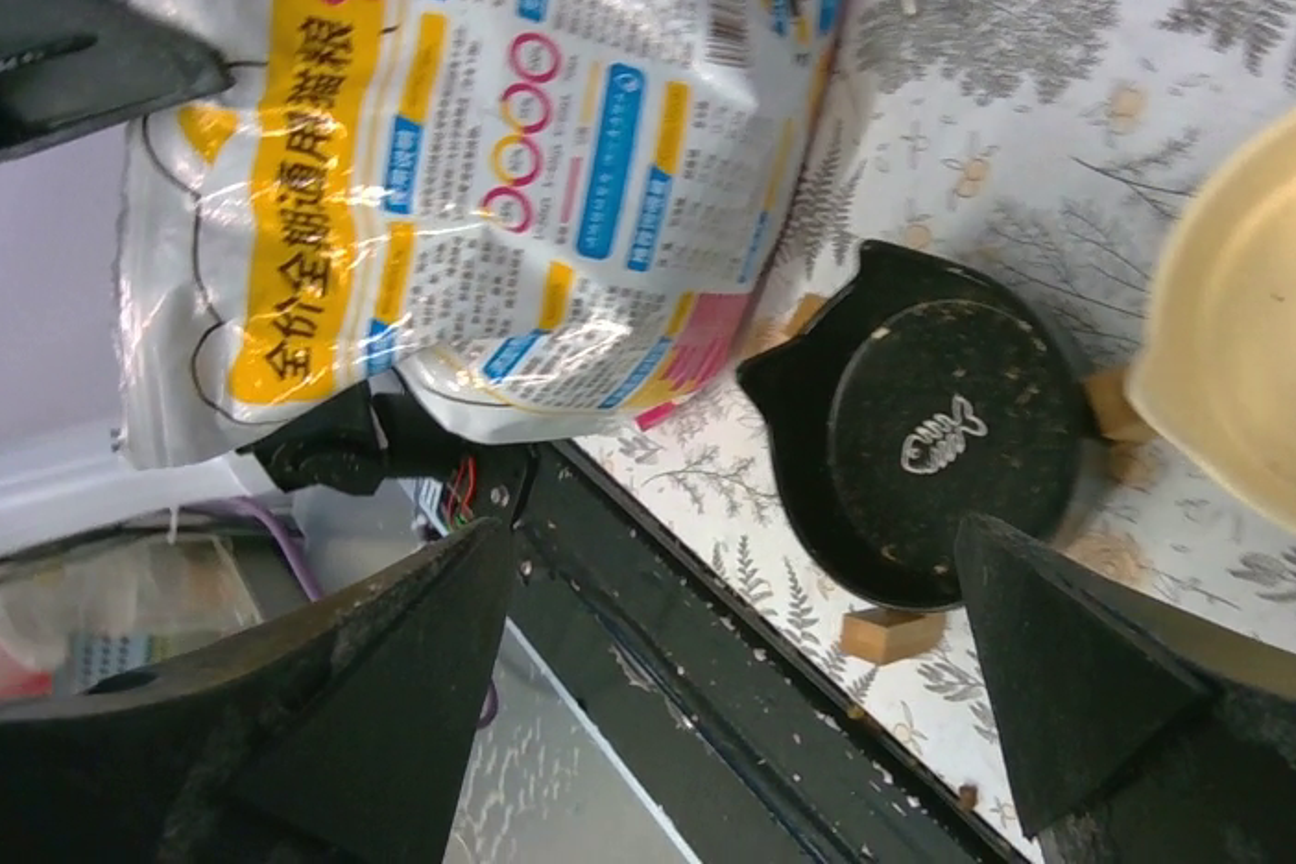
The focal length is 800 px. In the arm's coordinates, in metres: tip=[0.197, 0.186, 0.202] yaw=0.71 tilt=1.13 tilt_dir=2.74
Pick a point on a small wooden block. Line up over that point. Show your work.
Small wooden block: at (885, 634)
Where the gripper would land: (1090, 507)
Gap right in the image ≈ -0.067 m
Gap up in the image ≈ -0.048 m
Image right, in the arm's axes = (cos(yaw), sin(yaw)) = (cos(0.71), sin(0.71)) = (0.758, 0.652)
Image up, in the arm's axes = (-sin(yaw), cos(yaw)) = (-0.652, 0.758)
Move = gap right · image right + gap up · image up = -0.067 · (0.758, 0.652) + (-0.048) · (-0.652, 0.758) = (-0.019, -0.080) m
New position = tip + move = (0.197, 0.186) + (-0.019, -0.080) = (0.178, 0.106) m
Length of the move = √((-0.019)² + (-0.080)²) = 0.082 m
Lined up already (within 0.02 m)? 0.082 ≥ 0.02, so no
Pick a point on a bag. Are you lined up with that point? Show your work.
Bag: at (468, 200)
Where the gripper would land: (1090, 507)
Gap right in the image ≈ -0.154 m
Gap up in the image ≈ 0.109 m
Image right, in the arm's axes = (cos(yaw), sin(yaw)) = (cos(0.71), sin(0.71)) = (0.758, 0.652)
Image up, in the arm's axes = (-sin(yaw), cos(yaw)) = (-0.652, 0.758)
Move = gap right · image right + gap up · image up = -0.154 · (0.758, 0.652) + 0.109 · (-0.652, 0.758) = (-0.188, -0.018) m
New position = tip + move = (0.197, 0.186) + (-0.188, -0.018) = (0.009, 0.168) m
Length of the move = √((-0.188)² + (-0.018)²) = 0.189 m
Lined up (within 0.02 m)? 0.189 ≥ 0.02, so no
